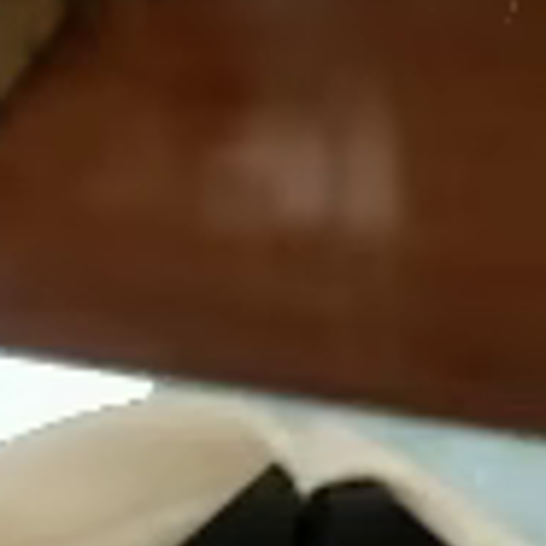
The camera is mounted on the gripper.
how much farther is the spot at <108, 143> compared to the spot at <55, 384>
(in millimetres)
200 millimeters
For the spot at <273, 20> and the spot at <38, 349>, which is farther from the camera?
the spot at <273, 20>
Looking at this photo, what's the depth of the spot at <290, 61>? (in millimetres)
1109 millimeters
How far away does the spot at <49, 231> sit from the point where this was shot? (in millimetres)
1015 millimeters
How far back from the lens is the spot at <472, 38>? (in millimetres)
1087 millimeters
